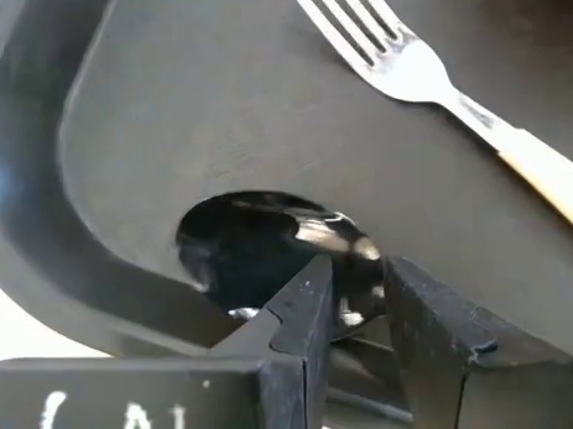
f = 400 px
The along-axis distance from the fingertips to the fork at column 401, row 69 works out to 5.3 centimeters.
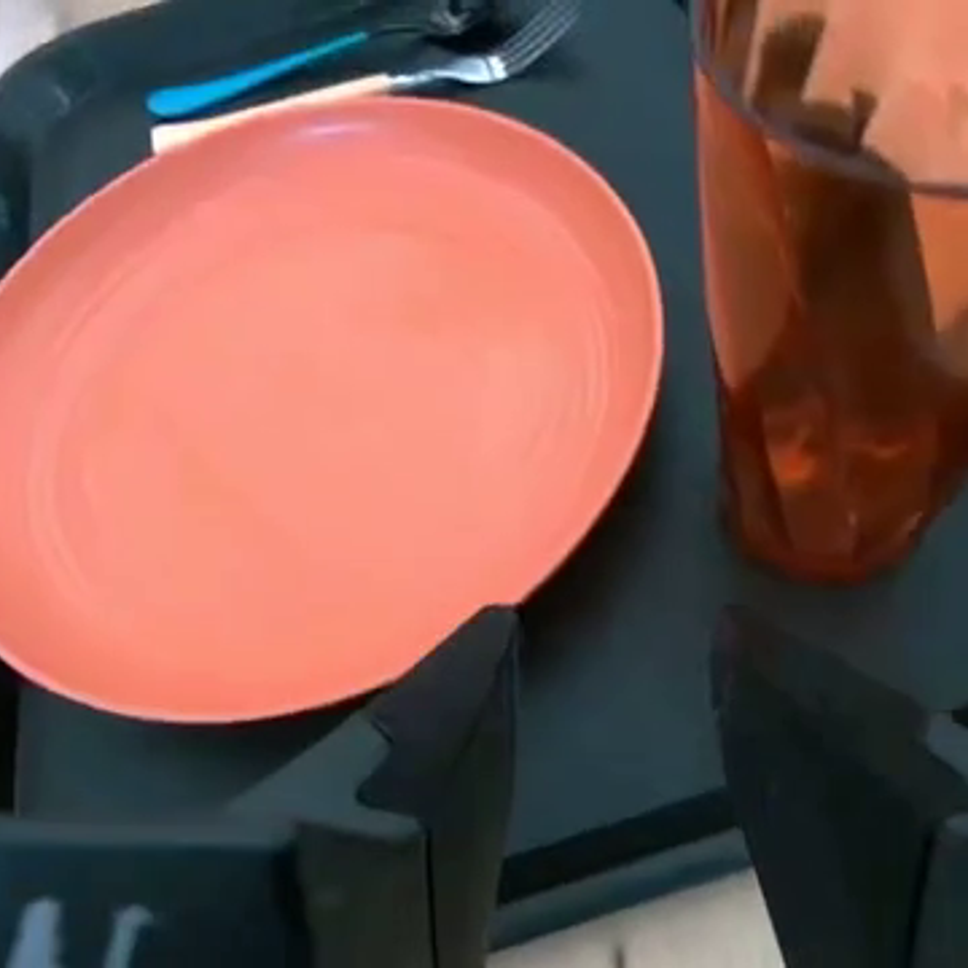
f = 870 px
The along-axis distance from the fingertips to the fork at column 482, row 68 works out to 33.7 centimeters.
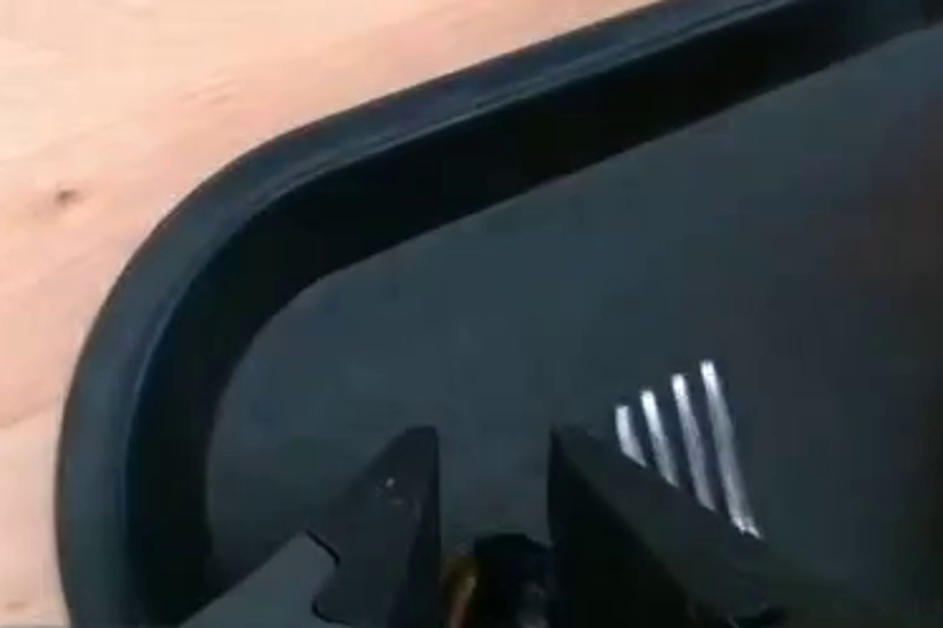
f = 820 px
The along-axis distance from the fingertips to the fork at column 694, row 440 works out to 5.3 centimeters.
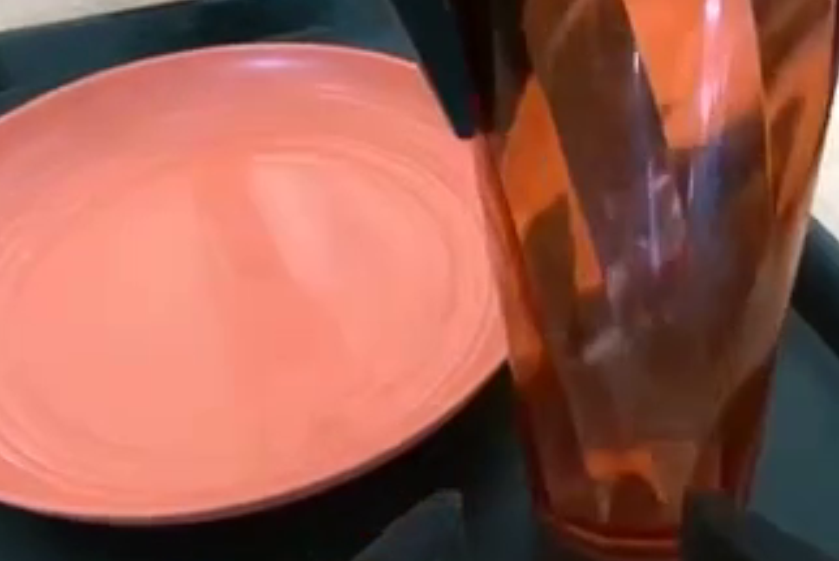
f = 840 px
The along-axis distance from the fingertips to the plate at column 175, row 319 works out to 20.0 centimeters.
